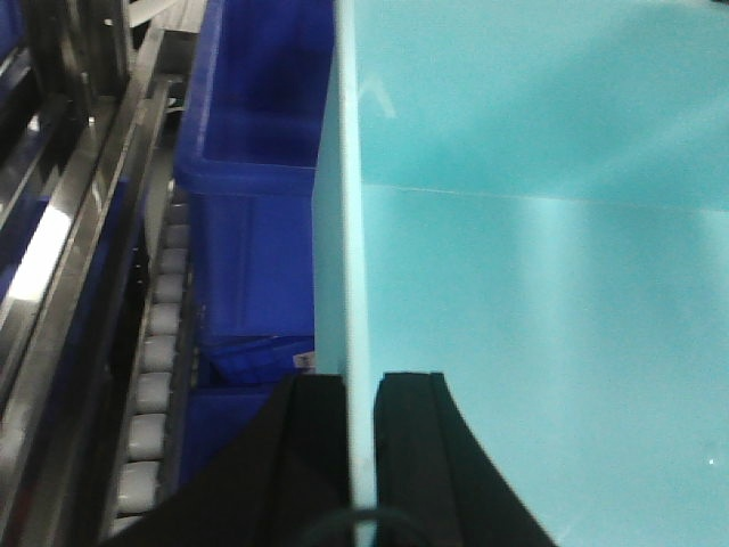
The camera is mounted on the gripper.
is the spot at [679, 78] nearer to camera compared to the spot at [234, 292]
Answer in JSON.
Answer:
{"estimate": true}
Camera-to-spot at [187, 394] range in inches? Roughly is fine. Answer in JSON.
Answer:
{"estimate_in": 17}
Estimate the distance between the camera and the spot at [50, 272]. (Unit: inches) Roughly is fine. Answer in JSON.
Answer:
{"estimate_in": 19}
